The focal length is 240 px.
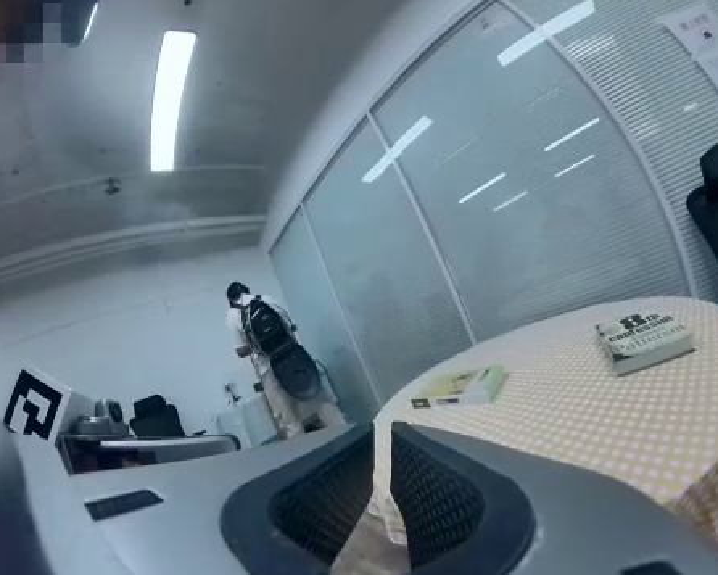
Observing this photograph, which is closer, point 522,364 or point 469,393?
point 469,393

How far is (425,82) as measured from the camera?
3.875 feet

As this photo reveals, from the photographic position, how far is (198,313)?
2.60 metres

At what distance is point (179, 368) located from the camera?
7.530 ft

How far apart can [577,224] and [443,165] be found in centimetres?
74.6

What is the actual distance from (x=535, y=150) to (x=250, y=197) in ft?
10.34

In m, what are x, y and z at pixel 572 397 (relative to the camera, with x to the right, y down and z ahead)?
(0.399, 0.203, 0.333)

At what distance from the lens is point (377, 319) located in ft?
6.02

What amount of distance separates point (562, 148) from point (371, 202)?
46.80 inches

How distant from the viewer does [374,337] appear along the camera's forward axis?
6.241 feet

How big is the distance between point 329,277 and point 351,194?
2.529 feet

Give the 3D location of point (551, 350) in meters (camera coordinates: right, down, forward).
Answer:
(0.560, 0.178, 0.573)

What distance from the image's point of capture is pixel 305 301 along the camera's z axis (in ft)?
8.63

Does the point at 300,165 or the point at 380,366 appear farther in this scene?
the point at 300,165

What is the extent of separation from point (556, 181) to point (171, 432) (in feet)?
11.28

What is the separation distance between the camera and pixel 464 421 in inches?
18.16

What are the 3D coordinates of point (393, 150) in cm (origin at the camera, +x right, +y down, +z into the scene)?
(20.8, -87.9, 145.0)

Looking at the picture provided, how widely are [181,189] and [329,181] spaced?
73.66 inches

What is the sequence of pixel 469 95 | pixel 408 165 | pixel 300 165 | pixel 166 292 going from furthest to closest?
pixel 166 292 > pixel 300 165 > pixel 408 165 > pixel 469 95

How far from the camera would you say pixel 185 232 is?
2.42 meters

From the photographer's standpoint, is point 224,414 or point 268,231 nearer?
point 224,414

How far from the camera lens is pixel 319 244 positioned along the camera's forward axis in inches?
87.48

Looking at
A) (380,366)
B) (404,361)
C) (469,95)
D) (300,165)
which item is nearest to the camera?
(469,95)
